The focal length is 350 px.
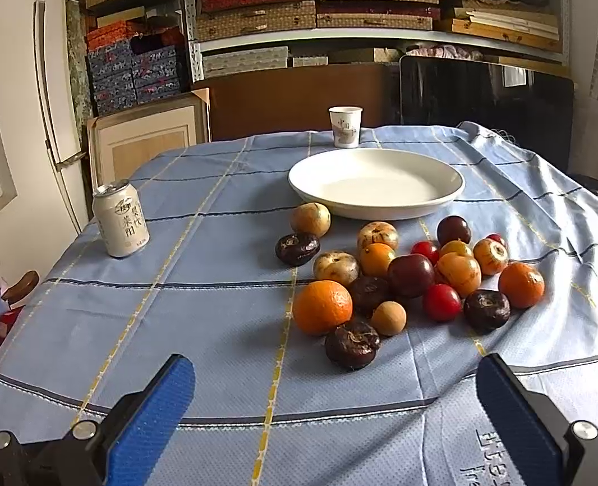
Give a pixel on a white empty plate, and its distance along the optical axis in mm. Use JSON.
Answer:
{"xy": [376, 182], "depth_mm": 542}

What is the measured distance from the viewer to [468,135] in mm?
775

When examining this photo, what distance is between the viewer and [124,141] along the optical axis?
4.753ft

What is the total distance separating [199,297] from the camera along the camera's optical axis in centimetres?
33.8

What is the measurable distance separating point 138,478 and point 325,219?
0.341 meters

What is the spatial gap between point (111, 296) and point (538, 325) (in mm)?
431

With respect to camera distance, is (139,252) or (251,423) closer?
(251,423)

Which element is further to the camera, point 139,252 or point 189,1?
point 189,1

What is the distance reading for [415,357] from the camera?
0.772 feet

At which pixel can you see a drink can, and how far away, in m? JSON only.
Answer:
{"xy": [121, 219], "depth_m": 0.396}

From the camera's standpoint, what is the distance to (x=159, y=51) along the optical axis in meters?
1.408

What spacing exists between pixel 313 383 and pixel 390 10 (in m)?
1.622

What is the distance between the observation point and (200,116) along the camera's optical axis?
1.435 meters

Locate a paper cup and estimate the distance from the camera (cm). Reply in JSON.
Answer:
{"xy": [345, 127], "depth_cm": 71.0}

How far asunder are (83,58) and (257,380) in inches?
74.63

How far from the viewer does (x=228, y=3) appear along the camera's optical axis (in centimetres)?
118.3

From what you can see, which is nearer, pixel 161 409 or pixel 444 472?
pixel 161 409

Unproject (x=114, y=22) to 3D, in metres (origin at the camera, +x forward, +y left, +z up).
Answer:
(1.325, 0.981, 1.138)

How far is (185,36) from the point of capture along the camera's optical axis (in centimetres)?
135.3

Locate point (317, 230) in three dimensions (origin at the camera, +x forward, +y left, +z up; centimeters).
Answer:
(39.0, -2.1, 1.4)
